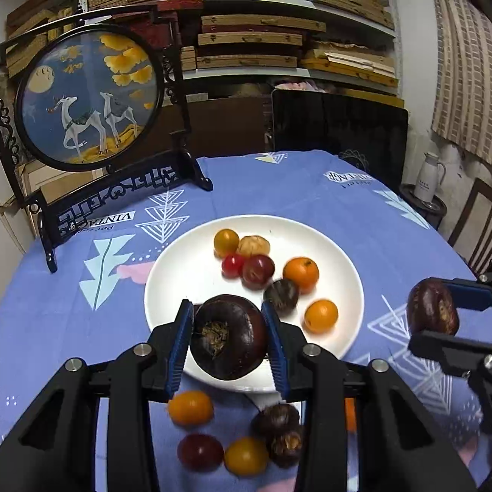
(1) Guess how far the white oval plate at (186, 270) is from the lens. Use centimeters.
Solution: Roughly 30.4cm.
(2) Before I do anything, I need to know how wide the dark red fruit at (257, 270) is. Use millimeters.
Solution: Roughly 35mm.
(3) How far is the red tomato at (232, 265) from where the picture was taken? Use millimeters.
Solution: Roughly 286mm.
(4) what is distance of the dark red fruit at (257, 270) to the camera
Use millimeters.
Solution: Roughly 263mm.
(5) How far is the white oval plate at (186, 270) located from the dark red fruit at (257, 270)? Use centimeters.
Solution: Roughly 9.8cm.
